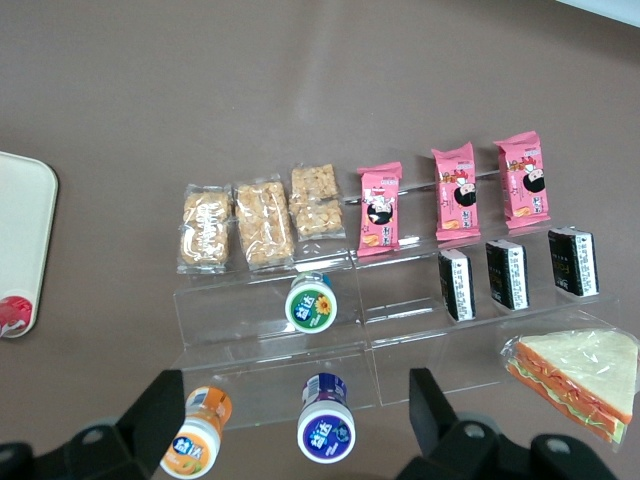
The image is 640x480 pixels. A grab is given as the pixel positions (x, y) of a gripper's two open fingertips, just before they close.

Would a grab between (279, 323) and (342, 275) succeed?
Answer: Yes

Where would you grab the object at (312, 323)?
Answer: [[278, 299], [344, 302]]

